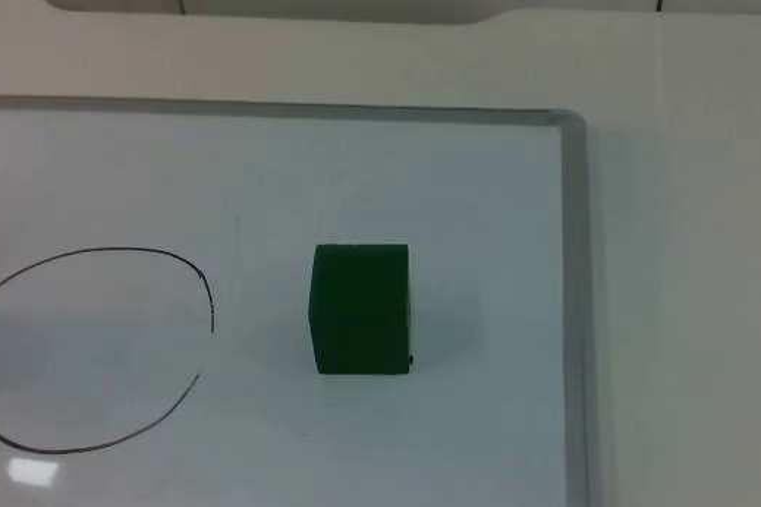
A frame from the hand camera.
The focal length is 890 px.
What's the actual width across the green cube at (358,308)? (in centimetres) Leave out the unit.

4.9

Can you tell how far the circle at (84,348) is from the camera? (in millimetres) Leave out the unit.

489

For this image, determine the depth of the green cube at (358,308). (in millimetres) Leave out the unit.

431

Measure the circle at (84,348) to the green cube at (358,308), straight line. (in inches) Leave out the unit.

6.5

